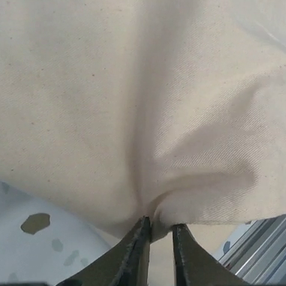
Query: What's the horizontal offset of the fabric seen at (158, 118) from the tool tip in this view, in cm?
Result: left: 0.2 cm
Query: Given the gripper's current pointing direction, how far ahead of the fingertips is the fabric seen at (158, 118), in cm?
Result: 4.3 cm
